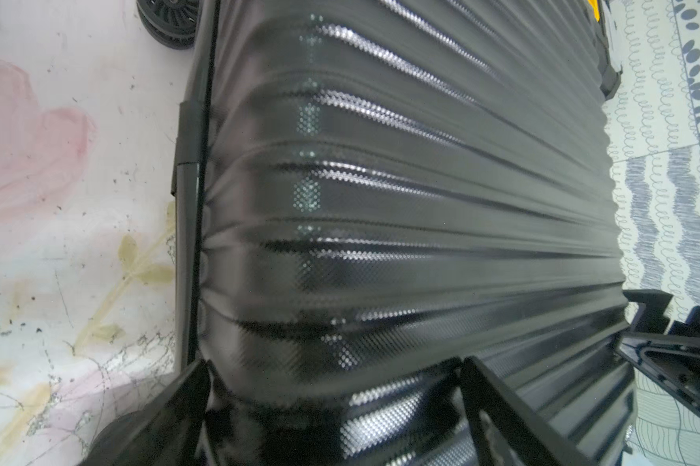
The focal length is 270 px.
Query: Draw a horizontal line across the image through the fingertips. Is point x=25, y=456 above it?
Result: No
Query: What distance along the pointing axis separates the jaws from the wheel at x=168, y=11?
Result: 8.8 inches
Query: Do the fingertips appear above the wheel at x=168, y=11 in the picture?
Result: No
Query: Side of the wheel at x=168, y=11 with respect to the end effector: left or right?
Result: Left
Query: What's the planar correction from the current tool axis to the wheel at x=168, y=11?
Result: Left: 5.8 inches, then up: 5.5 inches
